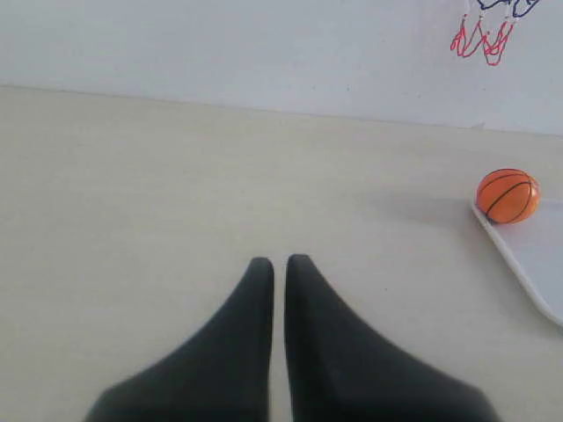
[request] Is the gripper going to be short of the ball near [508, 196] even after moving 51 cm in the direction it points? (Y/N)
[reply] N
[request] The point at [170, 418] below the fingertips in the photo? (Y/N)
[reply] Y
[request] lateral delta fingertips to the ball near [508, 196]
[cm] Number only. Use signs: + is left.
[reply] -23.3
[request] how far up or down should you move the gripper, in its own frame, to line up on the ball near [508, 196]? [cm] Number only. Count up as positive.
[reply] -9.0
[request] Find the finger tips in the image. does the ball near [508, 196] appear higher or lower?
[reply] higher
